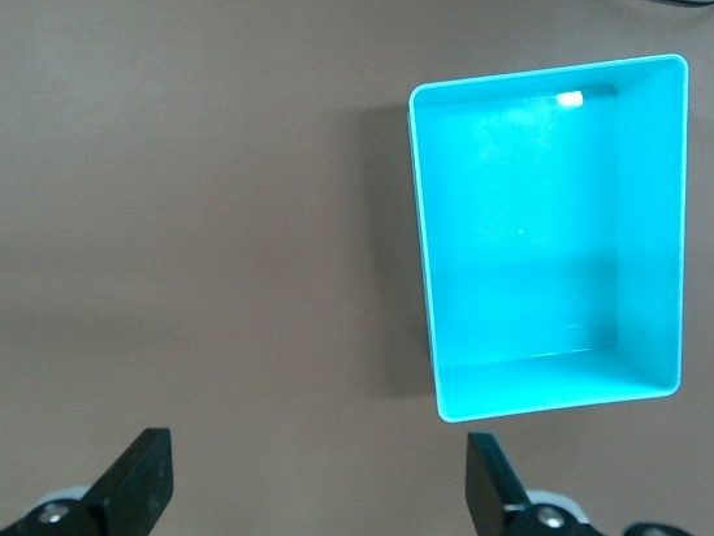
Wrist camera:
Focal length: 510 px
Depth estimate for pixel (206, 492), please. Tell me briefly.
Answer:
62.6 cm or so.
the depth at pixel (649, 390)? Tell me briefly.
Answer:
49.0 cm, roughly.
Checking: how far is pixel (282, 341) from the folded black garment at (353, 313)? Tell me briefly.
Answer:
This image doesn't seem to have a folded black garment in it.
